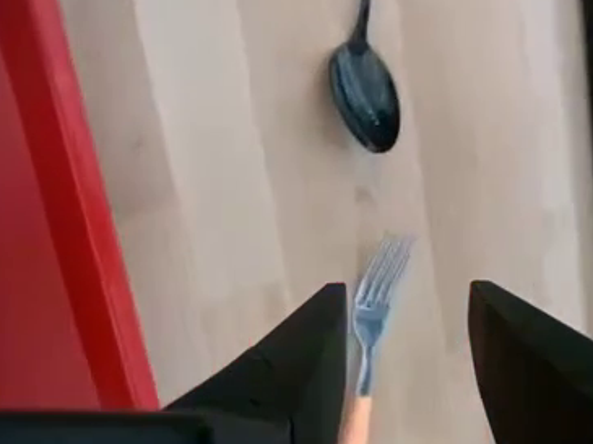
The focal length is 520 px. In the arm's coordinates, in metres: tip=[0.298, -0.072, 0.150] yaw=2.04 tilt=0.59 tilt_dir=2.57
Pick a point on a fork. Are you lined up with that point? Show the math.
Fork: pixel (364, 356)
Where the gripper would land: (215, 228)
Gap right in the image ~ 0.081 m
Gap up in the image ~ -0.076 m
Image right, in the arm's axes = (cos(yaw), sin(yaw)) = (cos(2.04), sin(2.04)) = (-0.452, 0.892)
Image up, in the arm's axes = (-sin(yaw), cos(yaw)) = (-0.892, -0.452)
Move = gap right * image right + gap up * image up = 0.081 * (-0.452, 0.892) + (-0.076) * (-0.892, -0.452) = (0.031, 0.107) m
Target = tip + move = (0.298, -0.072) + (0.031, 0.107) = (0.329, 0.035) m
Length of the move = sqrt(0.031**2 + 0.107**2) = 0.111 m
Lined up (within 0.02 m)? 0.111 >= 0.02, so no
